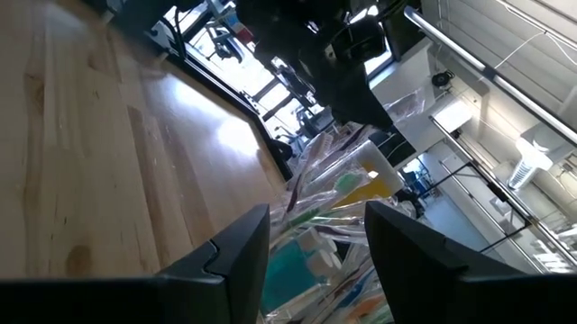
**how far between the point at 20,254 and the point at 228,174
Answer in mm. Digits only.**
311

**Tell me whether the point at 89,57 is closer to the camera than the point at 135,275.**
No

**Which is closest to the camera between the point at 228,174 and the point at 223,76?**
point at 228,174

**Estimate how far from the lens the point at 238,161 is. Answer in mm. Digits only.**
542

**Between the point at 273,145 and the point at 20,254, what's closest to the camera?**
point at 20,254

